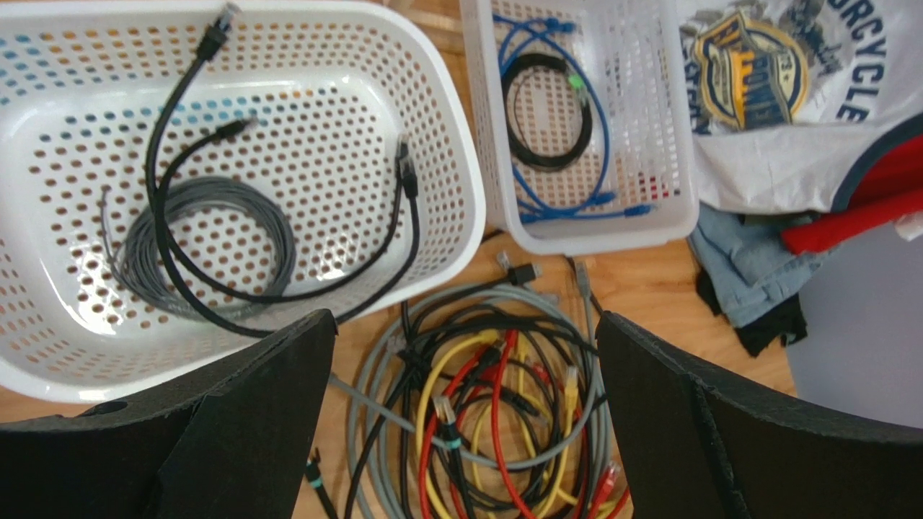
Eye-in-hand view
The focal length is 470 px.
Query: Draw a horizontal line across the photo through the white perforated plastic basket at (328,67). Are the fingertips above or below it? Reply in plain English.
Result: The fingertips appear below the white perforated plastic basket at (328,67) in the photo.
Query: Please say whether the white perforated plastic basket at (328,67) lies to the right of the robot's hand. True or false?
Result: False.
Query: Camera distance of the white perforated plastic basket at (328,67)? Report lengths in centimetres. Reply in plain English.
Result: About 43.2 cm from the camera.
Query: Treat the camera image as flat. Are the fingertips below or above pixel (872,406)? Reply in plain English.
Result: The fingertips appear above pixel (872,406) in the camera image.
